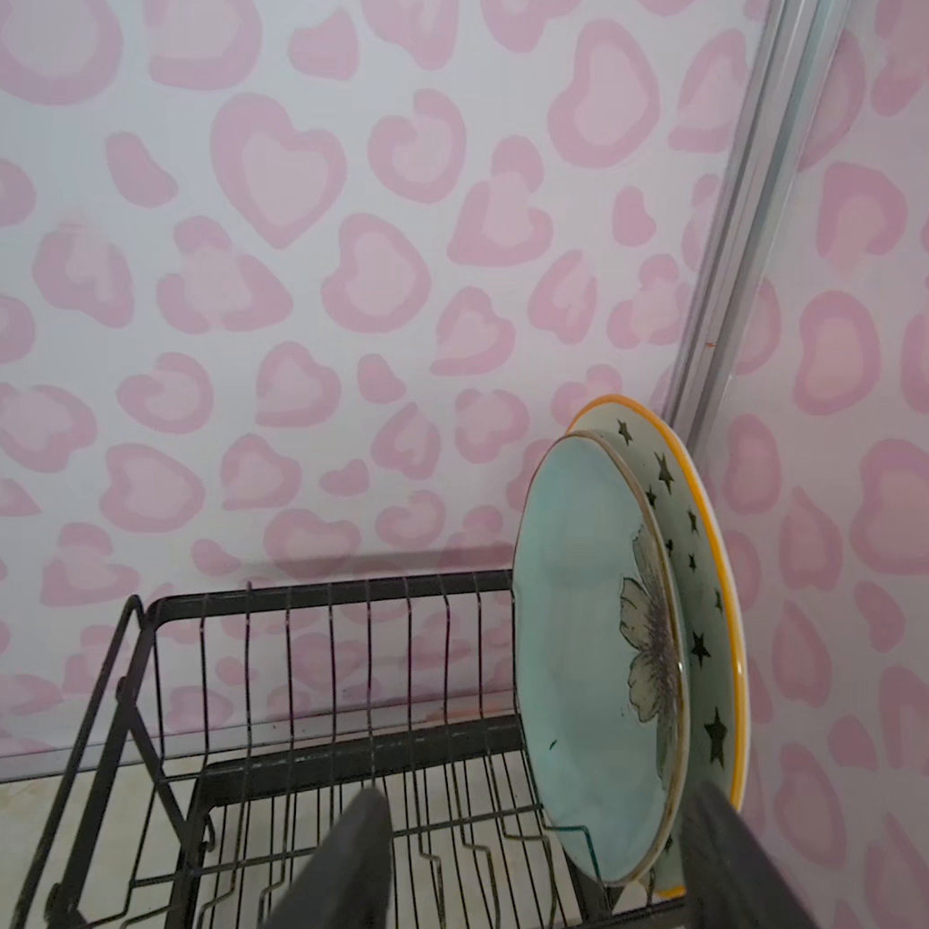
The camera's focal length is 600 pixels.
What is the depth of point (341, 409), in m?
0.439
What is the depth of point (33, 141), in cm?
32.2
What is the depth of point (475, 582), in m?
0.406
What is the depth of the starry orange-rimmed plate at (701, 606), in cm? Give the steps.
Actual span ≈ 15.8 cm
Edges: (617, 395), (745, 781)
Span in the image = √((745 - 617)² + (781 - 395)²) = 407 px
Depth = focal length · actual span / span in the image = 600 · 15.8 / 407 = 23.3 cm
